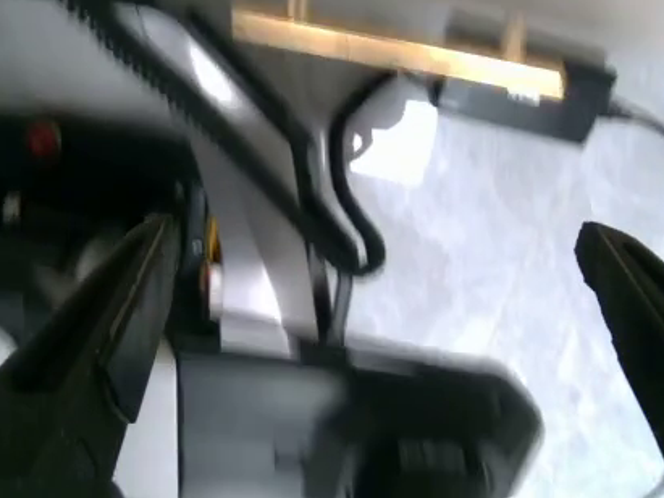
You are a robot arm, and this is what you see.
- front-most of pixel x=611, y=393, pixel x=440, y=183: Pixel x=440, y=183
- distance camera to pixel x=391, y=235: 74.0 centimetres
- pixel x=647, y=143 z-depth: 64.5 centimetres
